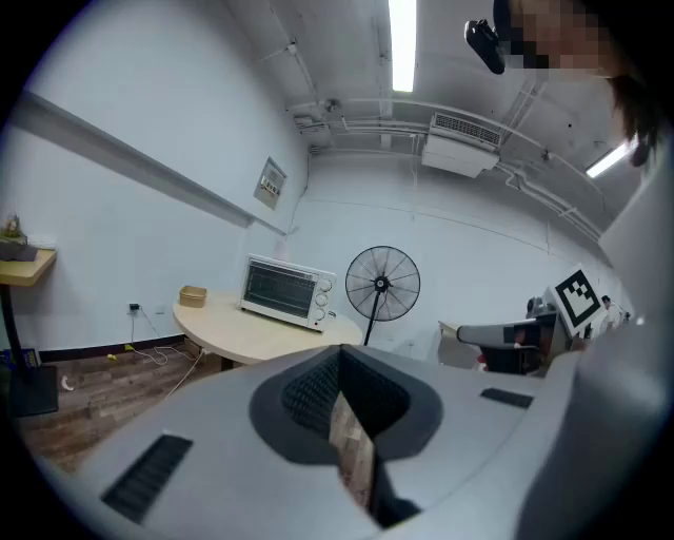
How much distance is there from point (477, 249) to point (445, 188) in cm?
98.2

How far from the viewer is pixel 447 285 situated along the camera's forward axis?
1.805m

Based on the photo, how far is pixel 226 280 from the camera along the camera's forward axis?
4.910 feet

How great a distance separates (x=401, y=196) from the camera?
6.644 ft

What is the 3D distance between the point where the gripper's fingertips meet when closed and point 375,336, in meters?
2.011

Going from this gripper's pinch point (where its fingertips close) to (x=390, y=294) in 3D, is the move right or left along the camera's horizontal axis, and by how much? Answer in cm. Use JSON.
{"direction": "right", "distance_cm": 50.7}

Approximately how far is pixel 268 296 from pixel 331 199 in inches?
76.51

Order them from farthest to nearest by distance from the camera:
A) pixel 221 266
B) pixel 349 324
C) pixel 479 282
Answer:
pixel 479 282, pixel 221 266, pixel 349 324

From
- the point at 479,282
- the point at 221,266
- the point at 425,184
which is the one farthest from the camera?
the point at 425,184

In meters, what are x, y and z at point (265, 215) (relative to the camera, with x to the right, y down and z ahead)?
(-0.858, -0.633, 1.735)

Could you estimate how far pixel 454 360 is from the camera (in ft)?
4.931

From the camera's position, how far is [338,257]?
209.9 cm

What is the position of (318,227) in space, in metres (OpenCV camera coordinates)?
(-0.281, -0.594, 2.200)

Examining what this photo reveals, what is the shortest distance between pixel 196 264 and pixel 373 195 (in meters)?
2.238

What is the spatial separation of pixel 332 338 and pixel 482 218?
2.619 metres

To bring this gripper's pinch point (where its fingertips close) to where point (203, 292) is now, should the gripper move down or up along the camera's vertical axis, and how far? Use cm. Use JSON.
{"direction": "down", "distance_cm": 5.4}

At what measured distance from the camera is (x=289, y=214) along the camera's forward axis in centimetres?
218.2

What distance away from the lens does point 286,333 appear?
558 mm

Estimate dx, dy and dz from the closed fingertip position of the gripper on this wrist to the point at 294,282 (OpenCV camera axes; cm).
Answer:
(-19.1, 0.1, 53.4)

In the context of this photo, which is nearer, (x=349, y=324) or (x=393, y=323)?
(x=349, y=324)

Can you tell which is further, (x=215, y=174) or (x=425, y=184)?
(x=425, y=184)

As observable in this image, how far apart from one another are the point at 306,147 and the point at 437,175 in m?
2.036

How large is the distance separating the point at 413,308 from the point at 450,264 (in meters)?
0.765

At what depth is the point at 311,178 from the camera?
230.7 cm

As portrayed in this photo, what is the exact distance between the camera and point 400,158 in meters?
2.052

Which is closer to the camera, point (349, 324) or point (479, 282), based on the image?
point (349, 324)

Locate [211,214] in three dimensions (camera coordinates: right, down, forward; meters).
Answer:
(-1.152, -0.494, 1.172)
